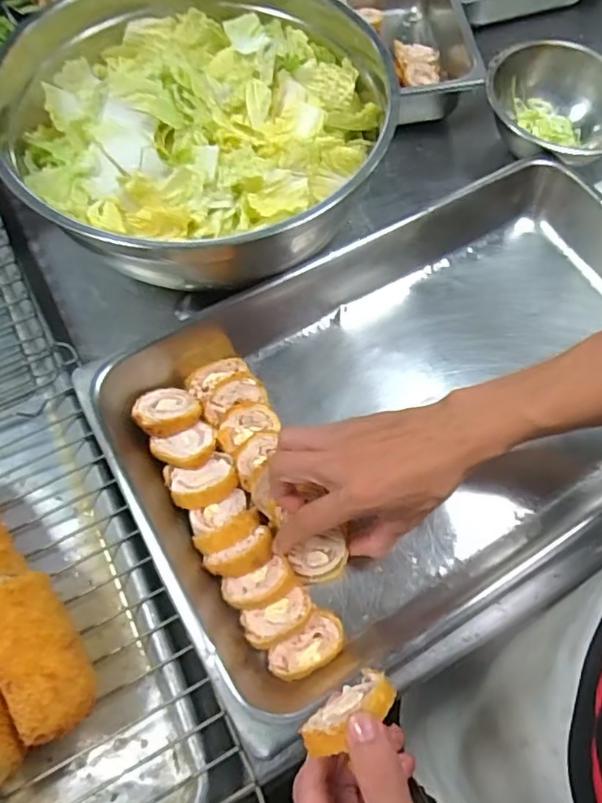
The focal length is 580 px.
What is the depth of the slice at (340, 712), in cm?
31.8
